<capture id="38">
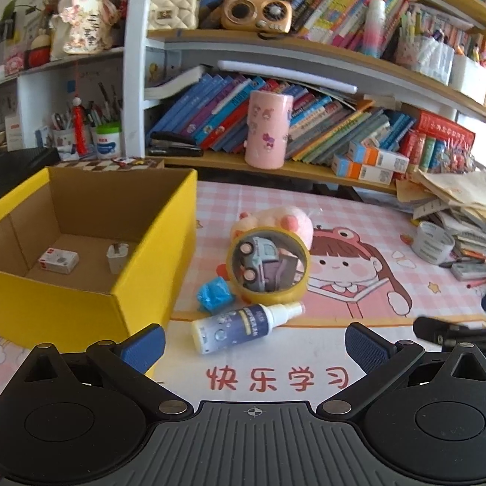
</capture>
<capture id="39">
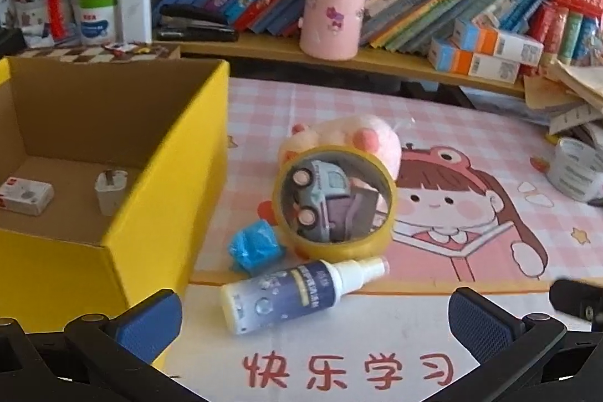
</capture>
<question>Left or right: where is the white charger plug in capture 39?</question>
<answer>left</answer>
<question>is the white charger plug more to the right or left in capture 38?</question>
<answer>left</answer>
